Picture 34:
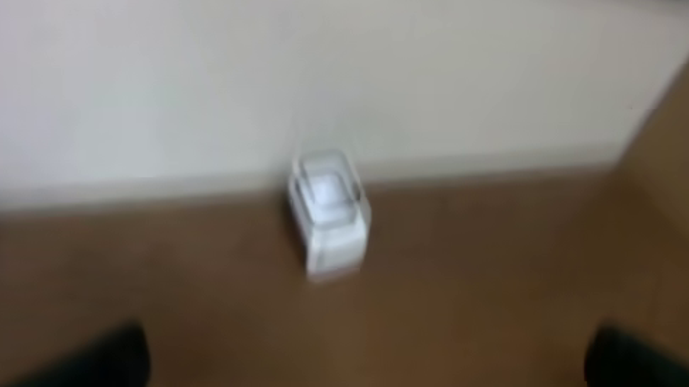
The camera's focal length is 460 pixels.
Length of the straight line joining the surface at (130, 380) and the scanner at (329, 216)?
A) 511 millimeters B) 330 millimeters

A)

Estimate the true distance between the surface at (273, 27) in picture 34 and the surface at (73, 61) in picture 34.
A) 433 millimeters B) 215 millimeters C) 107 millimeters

B)

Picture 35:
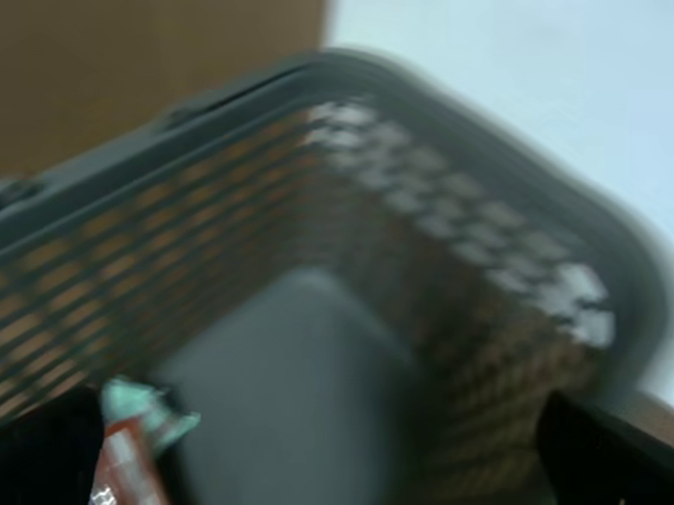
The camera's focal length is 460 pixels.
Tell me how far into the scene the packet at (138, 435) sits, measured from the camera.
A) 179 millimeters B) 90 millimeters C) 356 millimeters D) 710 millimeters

C)

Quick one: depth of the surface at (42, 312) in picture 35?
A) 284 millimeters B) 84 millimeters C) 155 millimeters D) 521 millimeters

A)

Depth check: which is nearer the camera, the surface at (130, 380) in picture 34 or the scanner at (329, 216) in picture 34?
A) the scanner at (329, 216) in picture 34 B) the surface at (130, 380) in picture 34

B)

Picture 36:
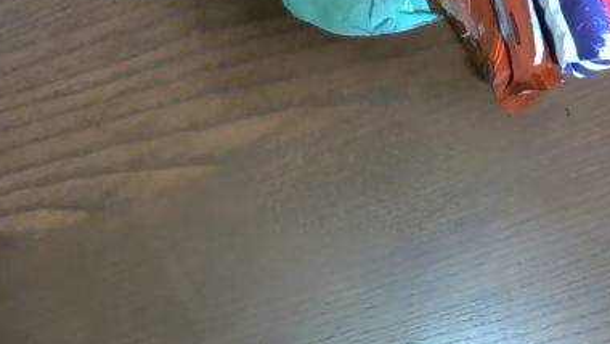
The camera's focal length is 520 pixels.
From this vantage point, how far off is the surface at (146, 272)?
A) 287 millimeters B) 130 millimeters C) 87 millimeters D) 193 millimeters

A)

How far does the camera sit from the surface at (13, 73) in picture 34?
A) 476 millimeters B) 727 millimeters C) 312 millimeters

A)

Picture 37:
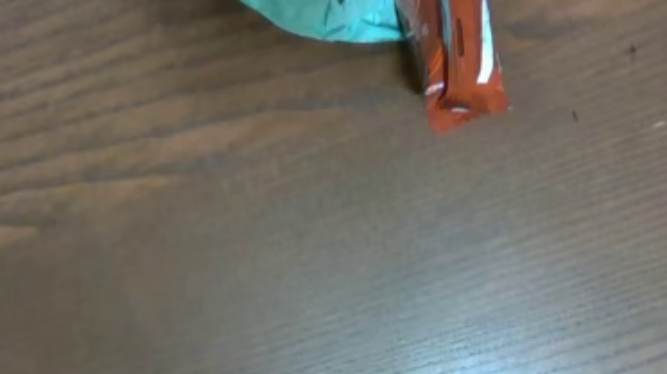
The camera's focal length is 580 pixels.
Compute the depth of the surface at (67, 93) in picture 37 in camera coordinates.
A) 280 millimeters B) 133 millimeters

A)

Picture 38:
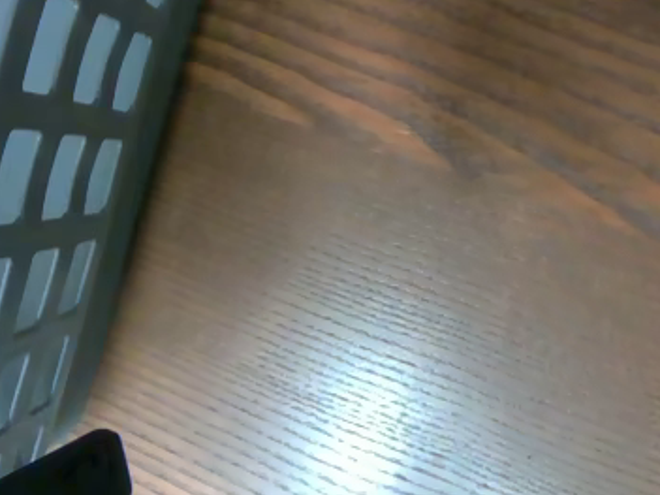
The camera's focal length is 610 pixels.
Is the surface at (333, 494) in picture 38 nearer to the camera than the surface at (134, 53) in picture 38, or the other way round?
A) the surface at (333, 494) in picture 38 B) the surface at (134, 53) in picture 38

B)

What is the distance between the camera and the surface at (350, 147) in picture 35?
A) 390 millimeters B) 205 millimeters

A)

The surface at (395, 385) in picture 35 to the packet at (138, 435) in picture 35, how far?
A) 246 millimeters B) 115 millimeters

A)

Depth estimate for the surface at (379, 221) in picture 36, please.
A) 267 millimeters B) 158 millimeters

A)

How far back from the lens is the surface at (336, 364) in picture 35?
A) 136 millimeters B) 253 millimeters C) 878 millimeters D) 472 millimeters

D)

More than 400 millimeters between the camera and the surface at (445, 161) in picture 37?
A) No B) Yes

A)

